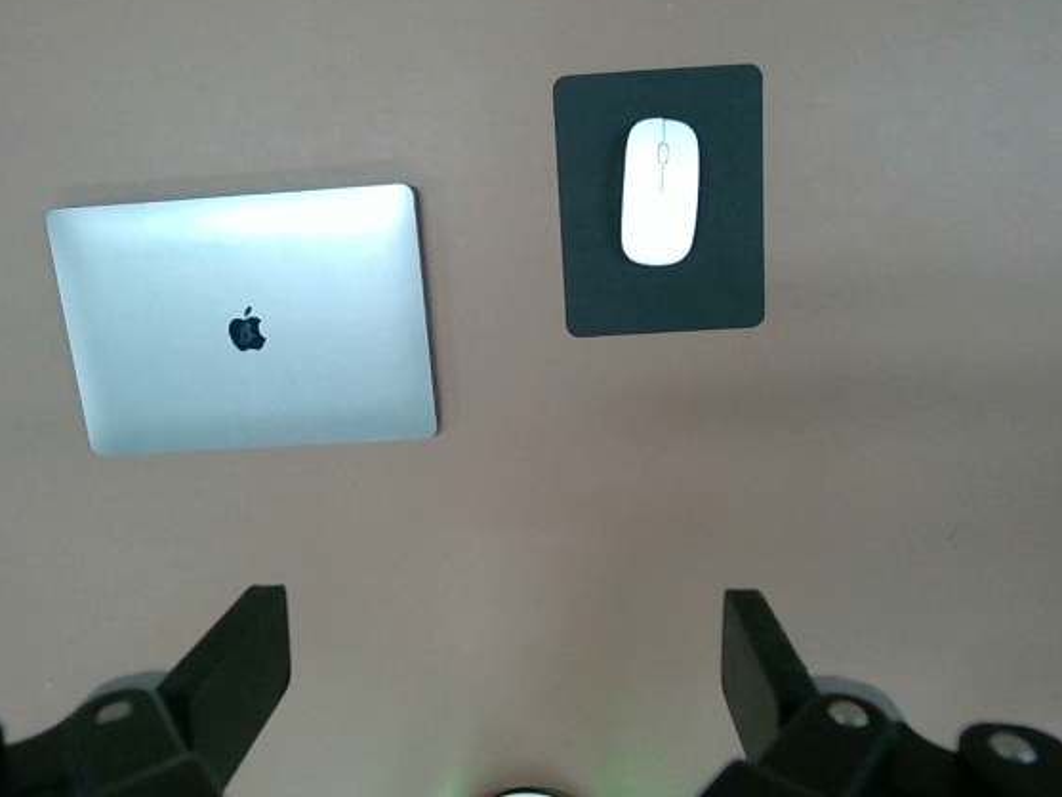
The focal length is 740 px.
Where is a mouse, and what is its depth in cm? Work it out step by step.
Pixel: (662, 147)
Edges: (655, 266), (665, 119)
Span in pixels = sqrt((665 - 655)**2 + (266 - 119)**2) = 147 px
Actual span ~ 11.3 cm
Depth = focal length * actual span / span in pixels = 740 * 11.3 / 147 = 56.9 cm
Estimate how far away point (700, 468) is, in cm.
64.0
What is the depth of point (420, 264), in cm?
60.7
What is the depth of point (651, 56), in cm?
57.6
